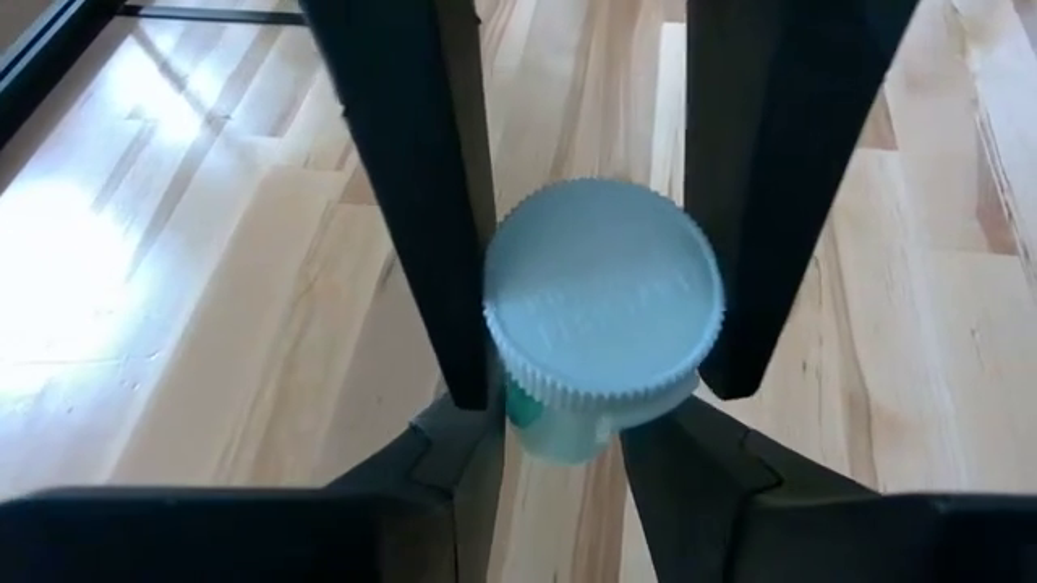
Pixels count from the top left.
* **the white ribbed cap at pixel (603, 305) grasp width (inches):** 1
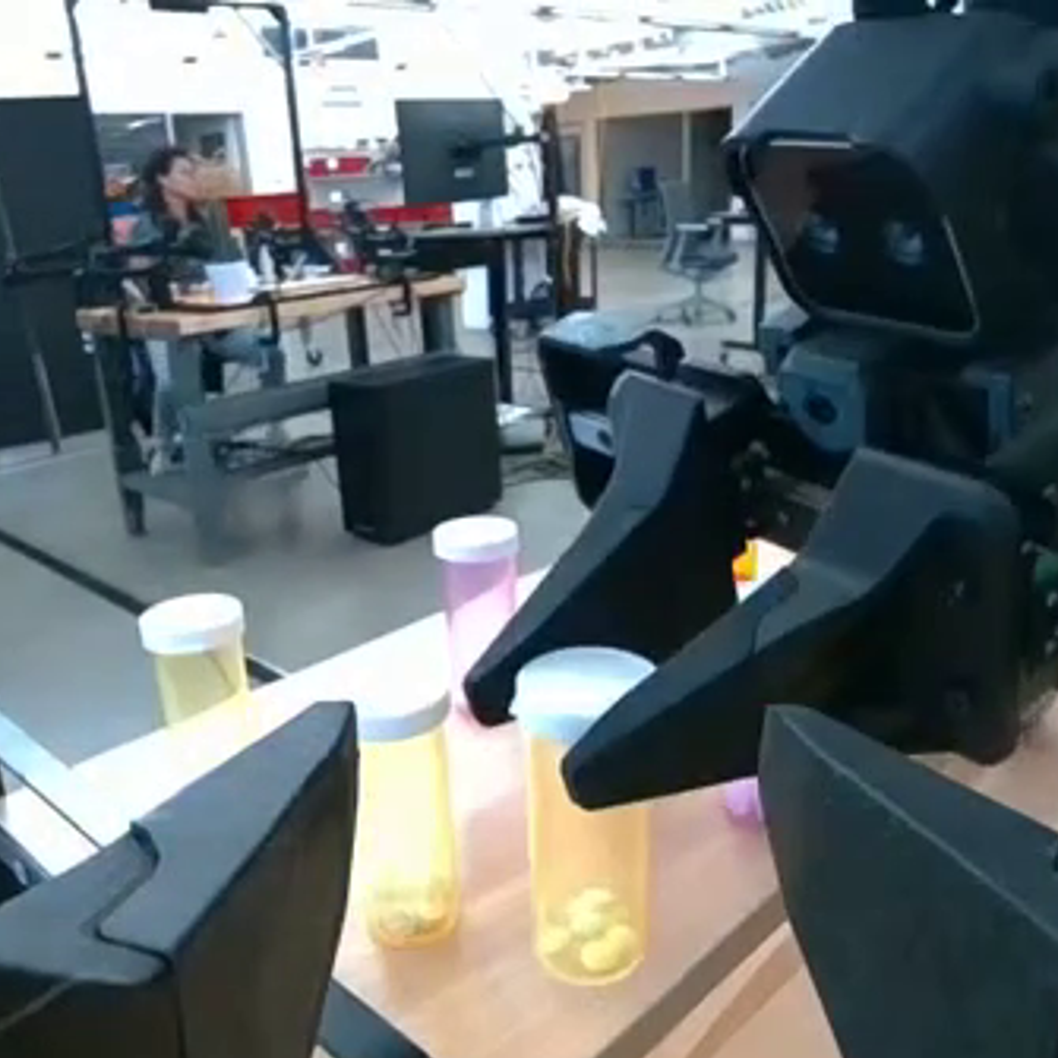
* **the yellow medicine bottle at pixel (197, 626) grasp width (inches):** 1
